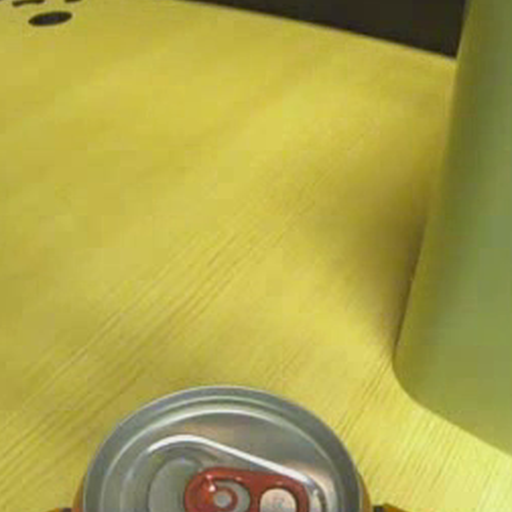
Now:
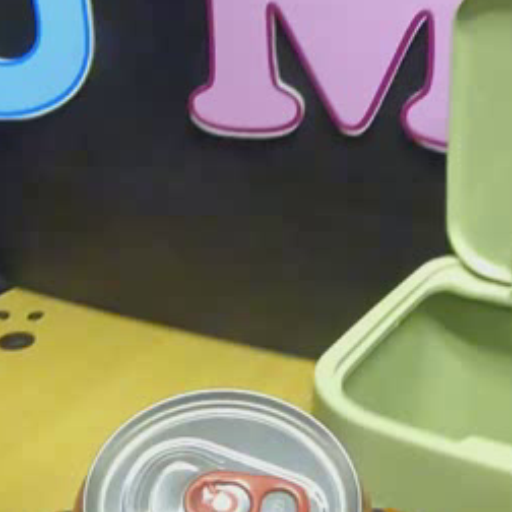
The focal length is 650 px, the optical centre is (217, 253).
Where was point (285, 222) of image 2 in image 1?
out of view
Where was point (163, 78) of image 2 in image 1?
out of view
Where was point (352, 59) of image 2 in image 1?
out of view
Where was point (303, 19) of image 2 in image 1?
out of view
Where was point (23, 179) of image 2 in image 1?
out of view
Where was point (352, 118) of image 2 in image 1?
out of view
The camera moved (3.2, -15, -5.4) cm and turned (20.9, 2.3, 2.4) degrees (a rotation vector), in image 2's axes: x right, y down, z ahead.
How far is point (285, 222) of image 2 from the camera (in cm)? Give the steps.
In image 1: out of view, so can't triangulate
Estimated depth ~ 64.1 cm
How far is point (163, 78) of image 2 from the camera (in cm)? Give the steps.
In image 1: out of view, so can't triangulate
Estimated depth ~ 61.1 cm
